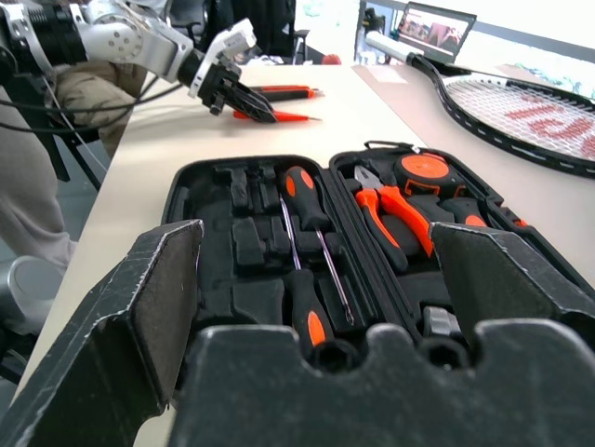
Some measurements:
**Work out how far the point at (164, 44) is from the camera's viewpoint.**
I'd estimate 42.0 cm.

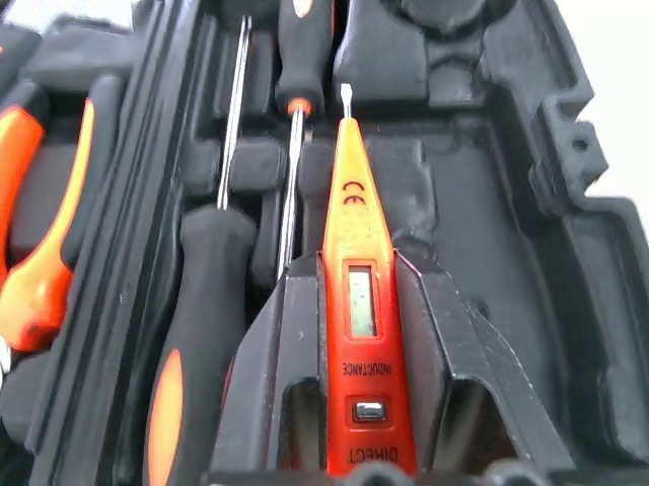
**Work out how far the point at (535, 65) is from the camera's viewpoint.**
I'd estimate 13.8 cm.

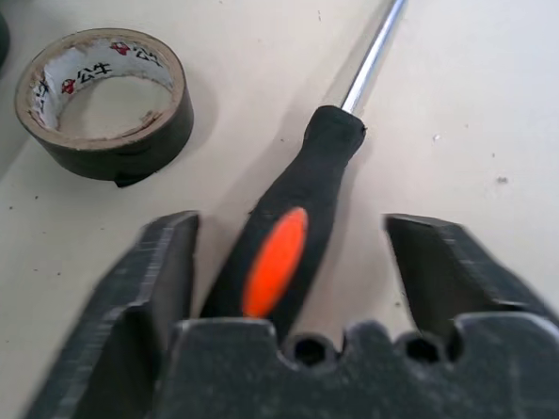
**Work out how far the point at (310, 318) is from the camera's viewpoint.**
I'd estimate 10.3 cm.

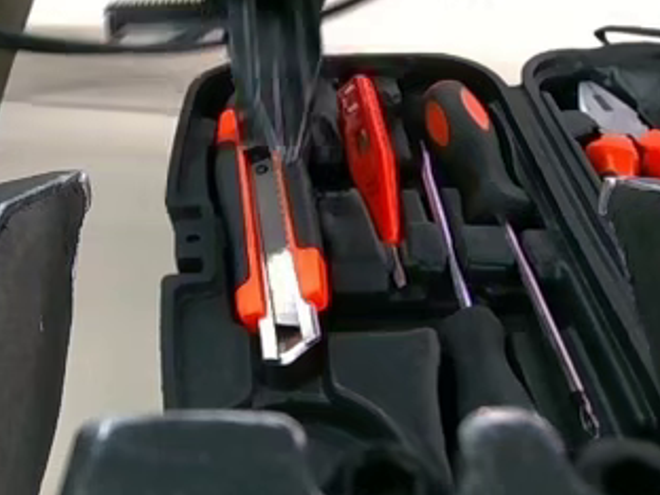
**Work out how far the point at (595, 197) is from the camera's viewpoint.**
I'd estimate 30.2 cm.

